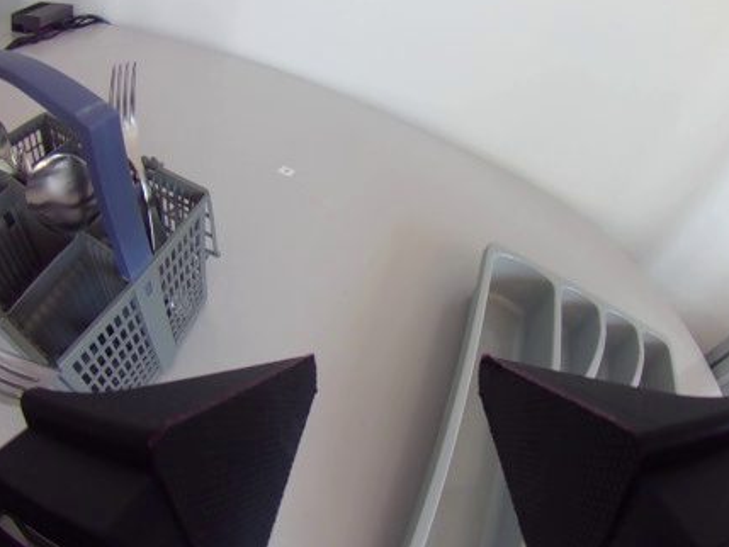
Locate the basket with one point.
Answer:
[104,325]

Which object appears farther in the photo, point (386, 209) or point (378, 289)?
point (386, 209)

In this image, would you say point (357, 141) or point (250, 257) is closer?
point (250, 257)

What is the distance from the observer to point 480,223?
47.7 cm

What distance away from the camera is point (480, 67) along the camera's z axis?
1.567 ft

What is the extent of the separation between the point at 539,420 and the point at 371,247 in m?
0.344

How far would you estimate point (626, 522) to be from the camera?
0.133 ft

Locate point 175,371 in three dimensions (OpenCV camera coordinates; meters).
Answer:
(-0.158, 0.081, 0.287)

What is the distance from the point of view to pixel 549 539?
6.4 centimetres

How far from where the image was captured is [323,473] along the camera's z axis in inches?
10.63

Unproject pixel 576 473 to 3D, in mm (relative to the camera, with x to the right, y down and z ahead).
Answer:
(39, 39, 58)

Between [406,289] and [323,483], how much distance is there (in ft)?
0.677

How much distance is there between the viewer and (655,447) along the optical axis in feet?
0.131

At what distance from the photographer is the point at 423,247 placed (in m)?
0.430

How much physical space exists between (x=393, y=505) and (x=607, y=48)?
1.954ft

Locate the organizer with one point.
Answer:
[473, 386]

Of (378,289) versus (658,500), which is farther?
(378,289)

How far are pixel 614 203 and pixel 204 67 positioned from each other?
28.19 inches

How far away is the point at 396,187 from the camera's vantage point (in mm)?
478
